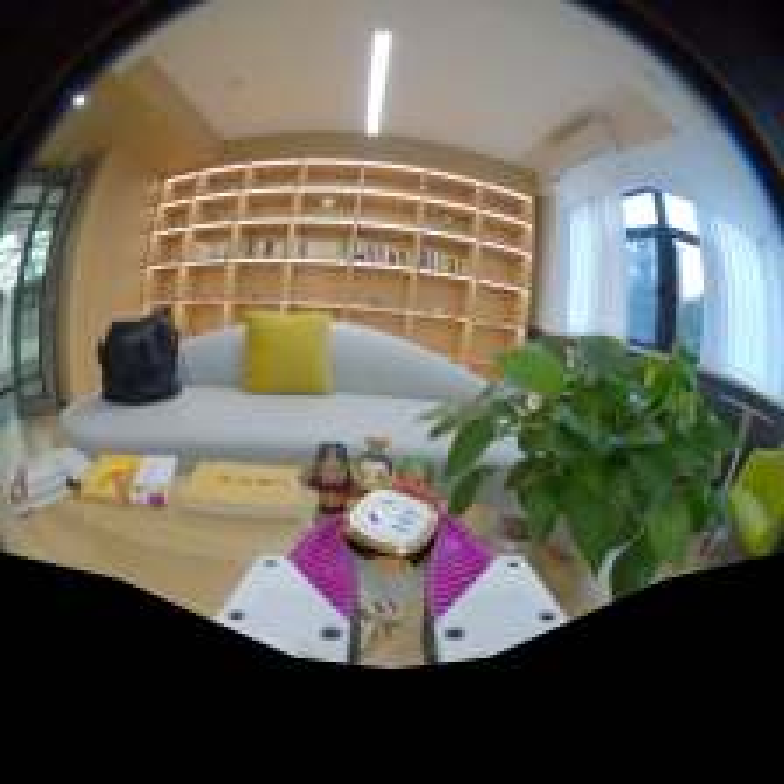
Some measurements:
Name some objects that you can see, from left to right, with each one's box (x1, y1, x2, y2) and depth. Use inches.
1. light gray sofa: [63, 322, 486, 497]; 55.3 in
2. wooden bookshelf: [144, 158, 536, 382]; 106.1 in
3. yellow book: [182, 462, 301, 518]; 17.0 in
4. yellow pillow: [242, 312, 332, 396]; 48.9 in
5. small cartoon figurine: [298, 441, 354, 525]; 16.6 in
6. small cartoon figurine: [354, 438, 396, 497]; 16.5 in
7. small cartoon figurine: [392, 455, 438, 511]; 16.5 in
8. white curtain: [567, 189, 626, 343]; 86.7 in

